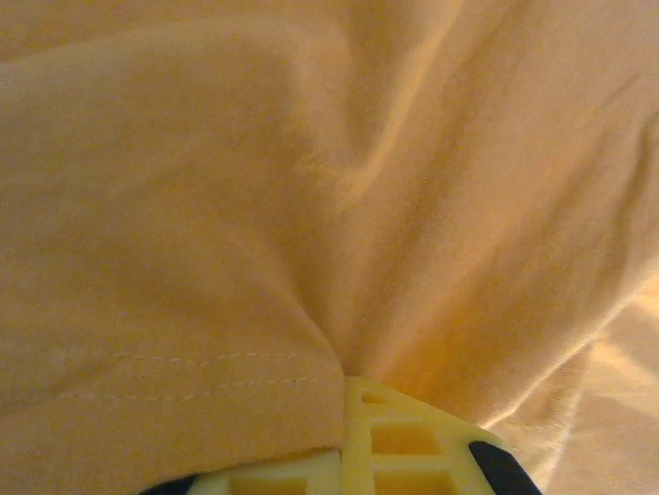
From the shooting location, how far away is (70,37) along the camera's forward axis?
0.259ft

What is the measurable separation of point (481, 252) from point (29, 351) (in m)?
0.106

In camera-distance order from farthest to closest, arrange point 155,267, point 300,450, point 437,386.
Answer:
point 437,386, point 155,267, point 300,450

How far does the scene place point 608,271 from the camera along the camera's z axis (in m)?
0.122

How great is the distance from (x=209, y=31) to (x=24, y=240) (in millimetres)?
58

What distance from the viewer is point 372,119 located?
0.099 meters

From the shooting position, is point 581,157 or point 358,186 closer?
point 358,186

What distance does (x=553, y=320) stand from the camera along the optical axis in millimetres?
117

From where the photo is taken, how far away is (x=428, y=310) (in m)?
0.107

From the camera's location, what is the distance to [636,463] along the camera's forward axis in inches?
5.46

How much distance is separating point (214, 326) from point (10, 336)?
0.121 feet

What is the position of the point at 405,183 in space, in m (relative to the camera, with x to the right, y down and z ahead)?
(0.018, -0.016, 0.102)

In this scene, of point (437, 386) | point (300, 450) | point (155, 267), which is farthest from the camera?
point (437, 386)

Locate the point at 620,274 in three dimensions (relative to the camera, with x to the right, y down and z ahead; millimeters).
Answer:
(87, 8, 121)

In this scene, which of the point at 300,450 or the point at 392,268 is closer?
the point at 300,450

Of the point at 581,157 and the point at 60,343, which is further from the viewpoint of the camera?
the point at 581,157

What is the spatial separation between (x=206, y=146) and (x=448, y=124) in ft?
0.200

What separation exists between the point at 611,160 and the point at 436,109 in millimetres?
60

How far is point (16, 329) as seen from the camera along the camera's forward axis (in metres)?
0.076

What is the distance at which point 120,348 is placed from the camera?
8.0 cm

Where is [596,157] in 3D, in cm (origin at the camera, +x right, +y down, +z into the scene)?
(7.9, -2.7, 12.0)

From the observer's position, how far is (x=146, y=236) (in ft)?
0.282
